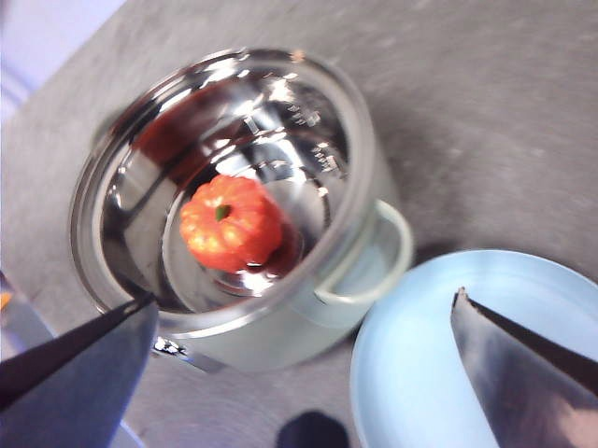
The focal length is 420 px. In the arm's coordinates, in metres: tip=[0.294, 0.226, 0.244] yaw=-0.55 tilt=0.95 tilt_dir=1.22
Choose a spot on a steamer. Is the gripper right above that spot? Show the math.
Steamer: pixel (280, 300)
Spot straight below the gripper: (383, 407)
Gap right in the picture ≈ -0.040 m
Gap up in the picture ≈ 0.040 m
Picture right, in the arm's axes = (cos(yaw), sin(yaw)) = (cos(-0.55), sin(-0.55)) = (0.853, -0.523)
Picture up, in the arm's axes = (-sin(yaw), cos(yaw)) = (0.523, 0.853)
Move = gap right * picture right + gap up * picture up = -0.040 * (0.853, -0.523) + 0.040 * (0.523, 0.853) = (-0.013, 0.055) m
Goal = tip + move = (0.294, 0.226) + (-0.013, 0.055) = (0.281, 0.281) m
Length of the move = sqrt((-0.013)^2 + 0.055^2) = 0.057 m
Lined up (within 0.02 m)? 0.057 >= 0.02, so no
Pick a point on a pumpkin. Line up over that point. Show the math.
Pumpkin: pixel (231, 222)
Spot straight below the gripper: (383, 407)
Gap right in the picture ≈ -0.091 m
Gap up in the picture ≈ 0.118 m
Picture right, in the arm's axes = (cos(yaw), sin(yaw)) = (cos(-0.55), sin(-0.55)) = (0.853, -0.523)
Picture up, in the arm's axes = (-sin(yaw), cos(yaw)) = (0.523, 0.853)
Move = gap right * picture right + gap up * picture up = -0.091 * (0.853, -0.523) + 0.118 * (0.523, 0.853) = (-0.016, 0.148) m
Goal = tip + move = (0.294, 0.226) + (-0.016, 0.148) = (0.278, 0.374) m
Length of the move = sqrt((-0.016)^2 + 0.148^2) = 0.149 m
Lined up before the move (within 0.02 m)? 0.149 >= 0.02, so no
